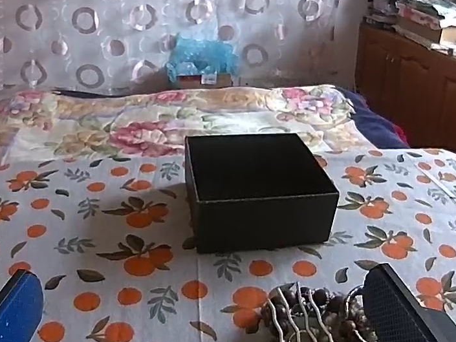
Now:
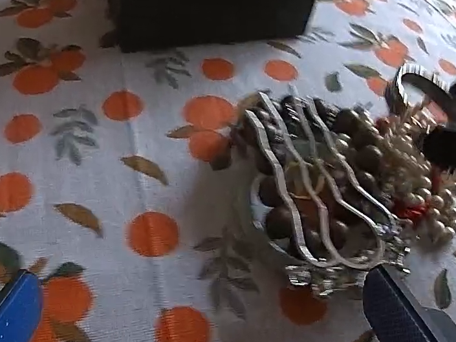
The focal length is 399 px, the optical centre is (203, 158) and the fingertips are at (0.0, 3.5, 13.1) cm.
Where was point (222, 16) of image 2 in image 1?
[265, 232]
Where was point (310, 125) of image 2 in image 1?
[309, 309]
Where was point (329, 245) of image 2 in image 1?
out of view
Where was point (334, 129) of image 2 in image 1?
[327, 310]
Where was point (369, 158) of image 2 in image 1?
[346, 329]
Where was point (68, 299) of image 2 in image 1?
out of view
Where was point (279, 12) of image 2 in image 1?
[307, 227]
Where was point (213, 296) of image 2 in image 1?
out of view
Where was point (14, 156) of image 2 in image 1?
[123, 313]
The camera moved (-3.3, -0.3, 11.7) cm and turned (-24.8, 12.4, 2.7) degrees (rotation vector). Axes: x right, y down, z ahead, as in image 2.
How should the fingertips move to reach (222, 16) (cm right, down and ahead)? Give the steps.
Same point in image 1: (265, 232)
Lens distortion: small
Corrected for the turn = (265, 232) rotated by (24.8, -12.4, -2.7) degrees = (176, 55)
Parallax in x = 176 − 222 = -46 px
Pixels from centre = 176 − 203 = -27 px
Depth = (focal length × move right − pixels from centre × move ahead) ÷ parallax = (399 × (-3.3) − (-27) × 11.7) ÷ (-46) = (-1316.7 − (-315.9)) ÷ (-46) = -1000.8 ÷ (-46) = 21.8 cm
Right of the camera ≈ 1.1 cm
Down from the camera ≈ -8.1 cm
Offset = (right, down, depth) − fingertips = (1.1, -8.1, 21.8) − (0.0, 3.5, 13.1) = (1.1, -11.6, 8.7) cm
Between the fingers? no
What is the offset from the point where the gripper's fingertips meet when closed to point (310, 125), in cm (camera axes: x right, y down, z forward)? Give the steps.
Same point in image 1: (309, 309)
Lens distortion: too large to triangulate
Depth by eye ≈ 18.6 cm
Right of the camera ≈ 5.2 cm
Down from the camera ≈ -1.6 cm
Offset = (right, down, depth) − fingertips = (5.2, -1.6, 18.6) − (0.0, 3.5, 13.1) = (5.2, -5.1, 5.5) cm
Between the fingers? no
